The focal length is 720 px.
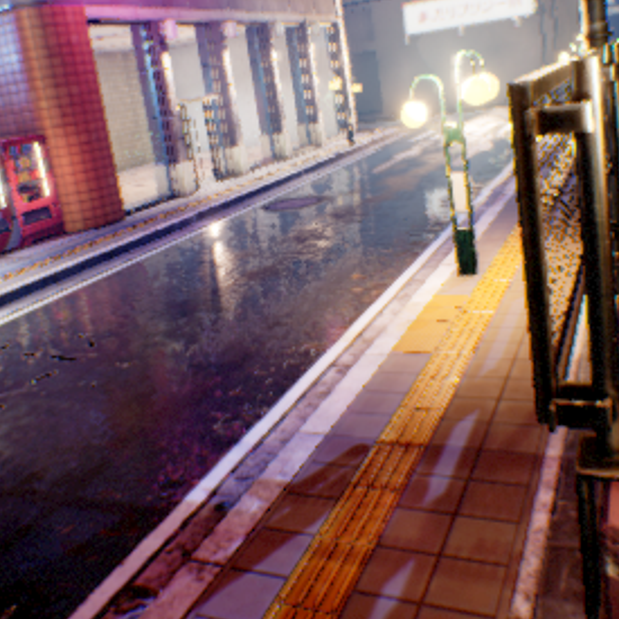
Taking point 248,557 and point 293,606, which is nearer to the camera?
point 293,606

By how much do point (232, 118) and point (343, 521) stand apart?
1685cm

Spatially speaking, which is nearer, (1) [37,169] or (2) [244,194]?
(1) [37,169]

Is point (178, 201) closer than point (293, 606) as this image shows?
No

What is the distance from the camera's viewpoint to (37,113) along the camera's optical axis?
14.0m

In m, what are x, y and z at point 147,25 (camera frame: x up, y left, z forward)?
(6.75, 3.85, 16.28)

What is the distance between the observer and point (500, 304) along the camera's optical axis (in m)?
7.02

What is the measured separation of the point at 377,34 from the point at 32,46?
2530 cm

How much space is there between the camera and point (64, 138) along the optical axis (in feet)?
46.2

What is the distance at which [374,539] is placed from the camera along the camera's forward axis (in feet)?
12.9

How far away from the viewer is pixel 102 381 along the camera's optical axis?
23.5 ft

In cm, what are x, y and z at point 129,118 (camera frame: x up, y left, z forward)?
(742, 692, 2672)

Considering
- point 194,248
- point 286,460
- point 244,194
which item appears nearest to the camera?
point 286,460

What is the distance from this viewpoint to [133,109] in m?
26.9

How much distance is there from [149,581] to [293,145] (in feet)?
80.1

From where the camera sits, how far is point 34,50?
533 inches

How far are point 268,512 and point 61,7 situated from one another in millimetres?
12533

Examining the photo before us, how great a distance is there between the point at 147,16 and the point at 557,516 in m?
15.2

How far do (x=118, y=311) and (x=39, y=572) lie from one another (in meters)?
5.34

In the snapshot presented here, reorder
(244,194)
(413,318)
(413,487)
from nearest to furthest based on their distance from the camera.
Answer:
(413,487), (413,318), (244,194)

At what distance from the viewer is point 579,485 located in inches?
95.0

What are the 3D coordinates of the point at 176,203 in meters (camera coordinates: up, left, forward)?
(2.56, 3.14, 16.63)

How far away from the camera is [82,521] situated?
16.0ft
